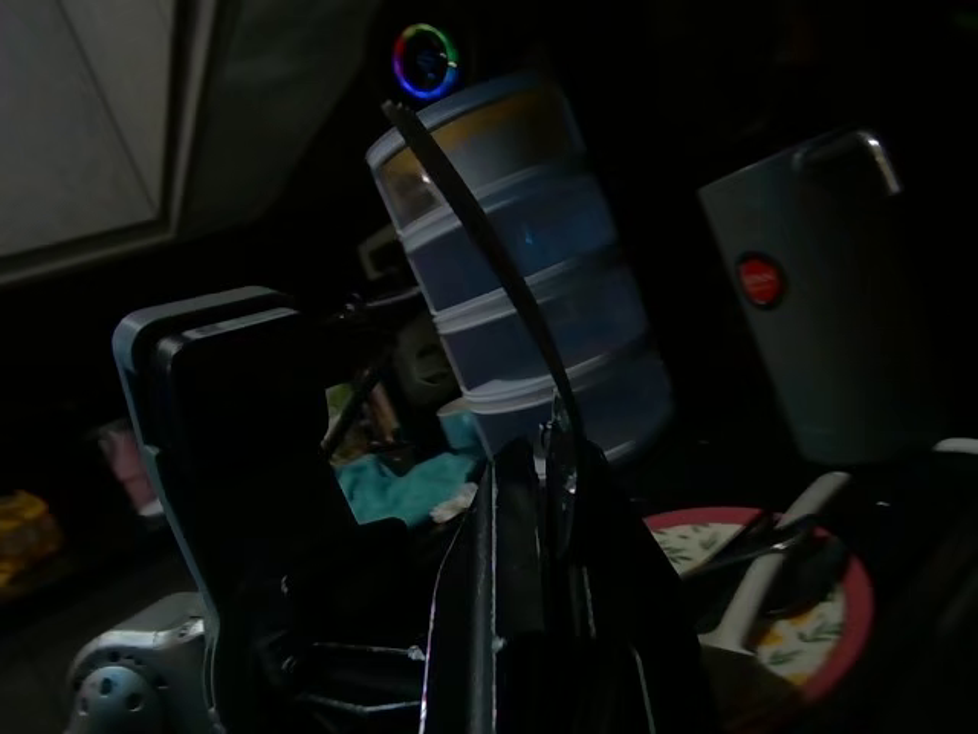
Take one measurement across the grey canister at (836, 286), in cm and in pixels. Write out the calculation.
Actual size ≈ 23.1 cm
Opposite edges: (785, 150), (899, 453)
Apparent size = √((899 − 785)² + (453 − 150)²) = 324 px
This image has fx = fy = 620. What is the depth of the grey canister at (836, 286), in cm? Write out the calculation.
Depth = focal length × actual size ÷ apparent size = 620 × 23.1 ÷ 324 = 44.2 cm
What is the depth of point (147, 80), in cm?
86.9
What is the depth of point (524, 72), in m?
0.634
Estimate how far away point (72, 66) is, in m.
1.088
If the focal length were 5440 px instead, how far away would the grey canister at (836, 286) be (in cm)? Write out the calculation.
Depth = focal length × actual size ÷ apparent size = 5440 × 23.1 ÷ 324 = 387.9 cm
